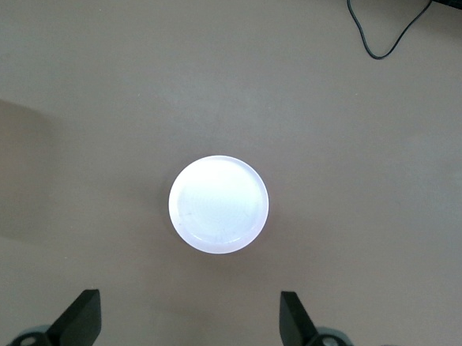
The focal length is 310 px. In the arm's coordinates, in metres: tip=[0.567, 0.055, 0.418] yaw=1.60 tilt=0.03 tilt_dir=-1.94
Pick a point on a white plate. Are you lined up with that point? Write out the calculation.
White plate: pixel (217, 204)
Spot straight below the gripper: (211, 196)
Error right in the picture ≈ 0.012 m
Error up in the picture ≈ -0.014 m
Picture right, in the arm's axes = (cos(yaw), sin(yaw)) = (cos(1.60), sin(1.60)) = (-0.029, 1.000)
Picture up, in the arm's axes = (-sin(yaw), cos(yaw)) = (-1.000, -0.029)
Move = error right × picture right + error up × picture up = 0.012 × (-0.029, 1.000) + (-0.014) × (-1.000, -0.029) = (0.014, 0.012) m
New position = tip + move = (0.567, 0.055) + (0.014, 0.012) = (0.581, 0.067) m
Distance to move = √(0.014² + 0.012²) = 0.018 m
Lined up (within 0.02 m)? 0.018 < 0.02, so yes
